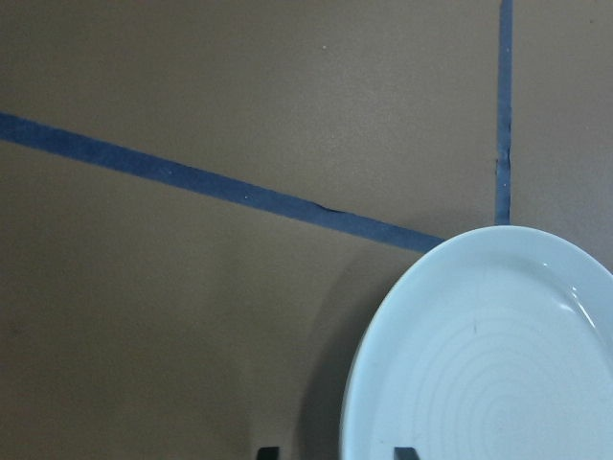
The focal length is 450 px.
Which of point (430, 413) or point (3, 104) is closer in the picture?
point (3, 104)

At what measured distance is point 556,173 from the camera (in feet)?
0.832

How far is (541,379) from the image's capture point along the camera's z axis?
0.705 ft

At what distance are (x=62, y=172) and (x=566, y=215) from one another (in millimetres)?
250

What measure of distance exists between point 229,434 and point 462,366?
106mm

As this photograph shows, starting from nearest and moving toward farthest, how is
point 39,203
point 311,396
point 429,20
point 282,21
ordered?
1. point 39,203
2. point 311,396
3. point 282,21
4. point 429,20

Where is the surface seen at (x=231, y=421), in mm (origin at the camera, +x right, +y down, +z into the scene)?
(-28, 70, 165)

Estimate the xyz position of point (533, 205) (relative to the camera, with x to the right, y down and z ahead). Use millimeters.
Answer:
(123, -15, 242)

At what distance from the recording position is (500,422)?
20.2cm

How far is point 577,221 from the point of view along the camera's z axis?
0.251 metres

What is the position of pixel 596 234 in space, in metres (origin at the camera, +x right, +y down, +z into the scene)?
(0.166, 0.001, 0.255)

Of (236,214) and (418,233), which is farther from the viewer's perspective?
(418,233)

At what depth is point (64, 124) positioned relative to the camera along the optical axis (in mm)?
164

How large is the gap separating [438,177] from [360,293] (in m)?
0.074

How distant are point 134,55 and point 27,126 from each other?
1.95 inches

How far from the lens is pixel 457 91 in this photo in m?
0.239

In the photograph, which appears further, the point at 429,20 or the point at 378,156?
the point at 429,20

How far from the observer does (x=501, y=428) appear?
20.1 centimetres

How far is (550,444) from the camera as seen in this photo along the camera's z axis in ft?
0.686

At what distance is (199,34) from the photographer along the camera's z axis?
19.1 centimetres

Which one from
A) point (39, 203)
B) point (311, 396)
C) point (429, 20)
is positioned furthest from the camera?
point (429, 20)

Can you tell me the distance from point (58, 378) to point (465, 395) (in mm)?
162

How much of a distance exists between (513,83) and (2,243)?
0.262 metres
